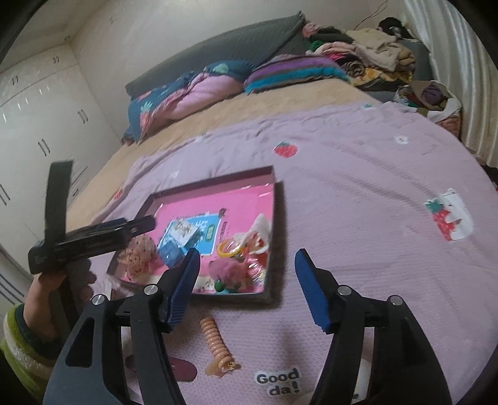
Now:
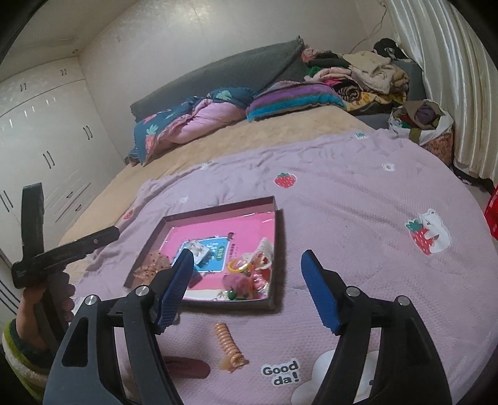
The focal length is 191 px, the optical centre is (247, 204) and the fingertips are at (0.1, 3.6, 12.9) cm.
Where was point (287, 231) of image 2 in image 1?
[288, 207]
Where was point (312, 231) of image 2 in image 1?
[317, 208]
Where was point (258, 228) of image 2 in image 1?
[255, 203]
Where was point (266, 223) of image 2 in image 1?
[264, 197]
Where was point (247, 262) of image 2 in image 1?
[239, 244]
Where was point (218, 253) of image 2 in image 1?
[207, 233]
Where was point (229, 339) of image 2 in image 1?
[217, 339]
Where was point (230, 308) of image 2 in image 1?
[219, 300]
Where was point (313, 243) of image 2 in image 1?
[319, 222]
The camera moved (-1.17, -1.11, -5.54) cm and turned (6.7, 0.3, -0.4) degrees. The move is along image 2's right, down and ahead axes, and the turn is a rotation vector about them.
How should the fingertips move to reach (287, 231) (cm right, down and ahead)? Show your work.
In image 1: (288, 207)
Lens distortion: small
With the camera's turn undone = (288, 207) rotated by (-6.7, -0.3, 0.4) degrees = (287, 230)
Shift in y = 230 - 231 = -1 px, too small to triangulate
Depth: about 34.9 cm
Right of the camera: about 7.5 cm
Down from the camera: about 5.0 cm
From the fingertips = (right, down, depth) - fingertips = (7.5, 5.0, 34.9) - (0.1, 3.6, 12.9) = (7.4, 1.4, 22.0) cm
Between the fingers? no
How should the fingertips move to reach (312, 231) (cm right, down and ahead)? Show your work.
In image 1: (317, 208)
Lens distortion: small
With the camera's turn undone = (317, 208) rotated by (-6.7, -0.3, 0.4) degrees = (316, 231)
Shift in x = 316 - 312 = 4 px, too small to triangulate
Depth: about 32.5 cm
Right of the camera: about 11.5 cm
Down from the camera: about 4.8 cm
From the fingertips = (right, down, depth) - fingertips = (11.5, 4.8, 32.5) - (0.1, 3.6, 12.9) = (11.4, 1.2, 19.6) cm
Between the fingers? no
